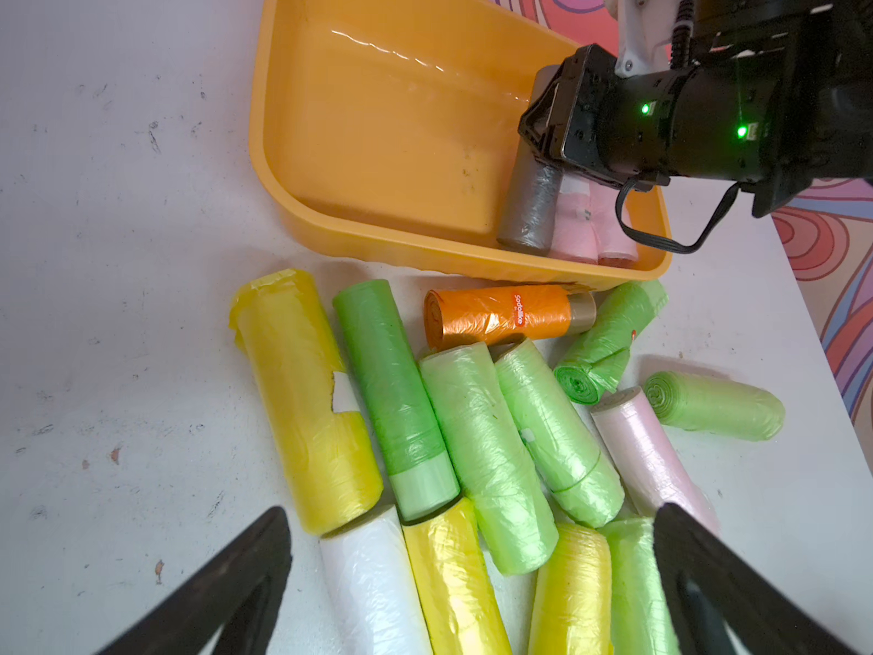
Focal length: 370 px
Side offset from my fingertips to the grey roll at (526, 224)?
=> 0.051 meters to the right
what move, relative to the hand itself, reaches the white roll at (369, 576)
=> 0.054 meters to the left / 0.121 meters down / 0.059 meters forward
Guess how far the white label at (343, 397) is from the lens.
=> roughly 0.219 meters
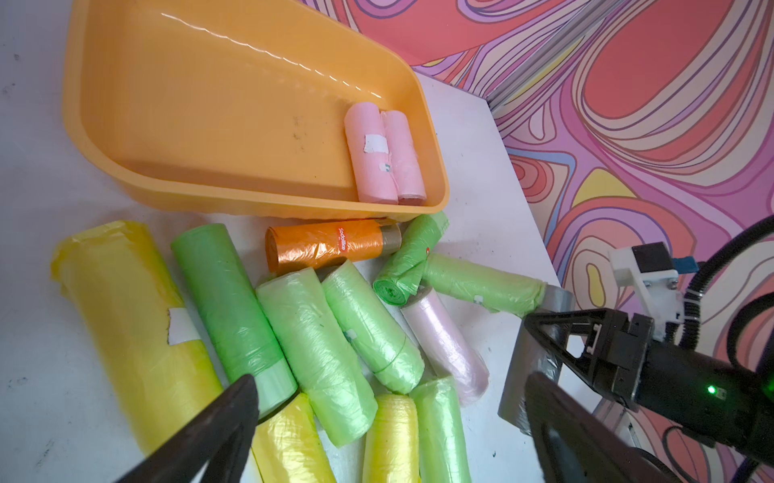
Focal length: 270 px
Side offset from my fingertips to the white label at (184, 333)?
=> 0.140 meters to the left
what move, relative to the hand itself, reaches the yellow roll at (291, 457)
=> 0.070 meters to the left / 0.133 meters down / 0.045 meters forward
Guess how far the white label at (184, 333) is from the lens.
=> roughly 0.185 meters
